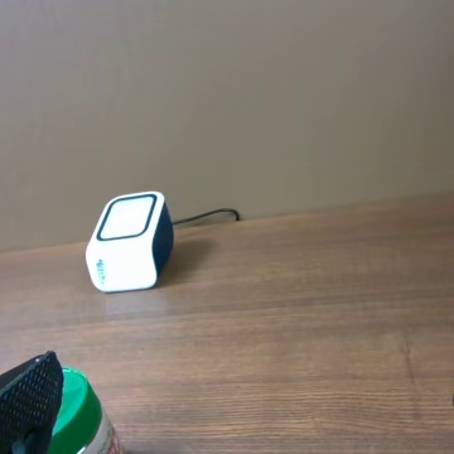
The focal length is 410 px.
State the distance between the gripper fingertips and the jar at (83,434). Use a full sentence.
The distance from the fingertips to the jar at (83,434) is 18.7 centimetres.
